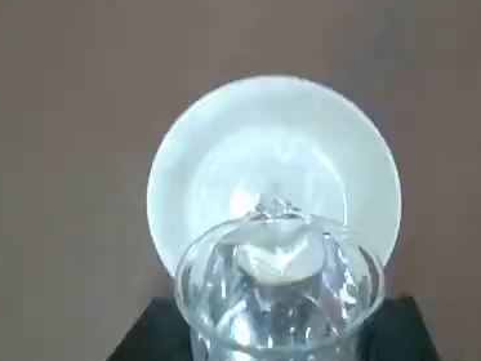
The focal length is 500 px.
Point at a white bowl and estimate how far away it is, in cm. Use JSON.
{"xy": [284, 138], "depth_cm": 26.4}
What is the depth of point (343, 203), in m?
0.260
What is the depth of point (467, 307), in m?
0.278
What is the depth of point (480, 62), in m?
0.322
